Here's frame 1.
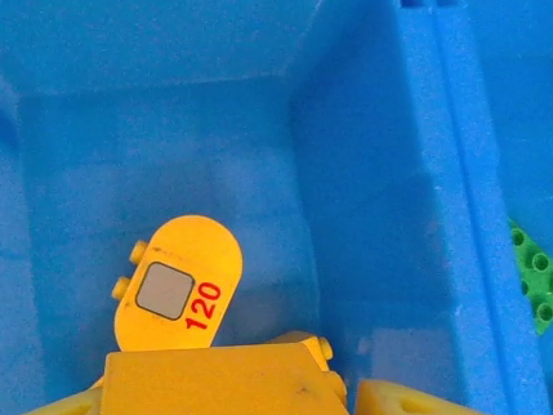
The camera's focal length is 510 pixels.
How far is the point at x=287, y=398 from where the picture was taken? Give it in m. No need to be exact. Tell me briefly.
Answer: The scene depth at the point at x=287, y=398 is 0.08 m.
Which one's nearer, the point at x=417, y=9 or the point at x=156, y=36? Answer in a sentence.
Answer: Of the point at x=417, y=9 and the point at x=156, y=36, the lower depth value goes to the point at x=417, y=9.
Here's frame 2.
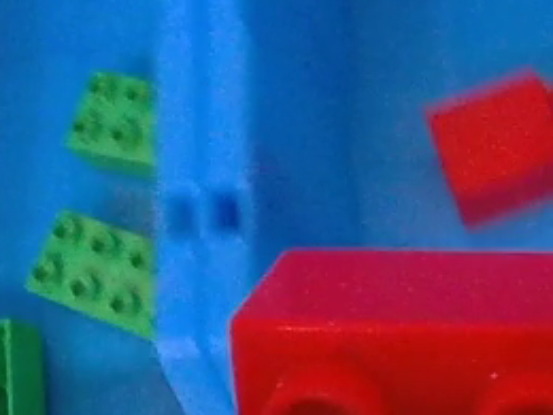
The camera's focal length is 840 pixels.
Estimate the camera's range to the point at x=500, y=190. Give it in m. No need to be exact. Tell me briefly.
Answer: The point at x=500, y=190 sits 0.26 m from the camera.
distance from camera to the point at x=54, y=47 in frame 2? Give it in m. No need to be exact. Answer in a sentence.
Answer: The scene depth at the point at x=54, y=47 in frame 2 is 0.36 m.
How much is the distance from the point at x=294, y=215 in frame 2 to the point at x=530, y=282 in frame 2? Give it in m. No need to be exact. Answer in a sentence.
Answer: The distance from the point at x=294, y=215 in frame 2 to the point at x=530, y=282 in frame 2 is 0.15 m.
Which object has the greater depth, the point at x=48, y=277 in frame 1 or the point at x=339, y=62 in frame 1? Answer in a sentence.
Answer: Comparing the point at x=48, y=277 in frame 1 with the point at x=339, y=62 in frame 1, the object at greater depth is the point at x=48, y=277 in frame 1.
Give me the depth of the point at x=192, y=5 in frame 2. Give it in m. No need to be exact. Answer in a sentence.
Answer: From the look of it, the point at x=192, y=5 in frame 2 is 0.21 m from the camera.
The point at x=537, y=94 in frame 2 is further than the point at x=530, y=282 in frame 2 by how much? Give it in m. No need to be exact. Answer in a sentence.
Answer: The range offset of the point at x=537, y=94 in frame 2 beyond the point at x=530, y=282 in frame 2 is 0.20 m.
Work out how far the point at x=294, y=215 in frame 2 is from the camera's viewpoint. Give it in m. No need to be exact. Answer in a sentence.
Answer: Seen from the camera, the point at x=294, y=215 in frame 2 lies at a depth of 0.22 m.
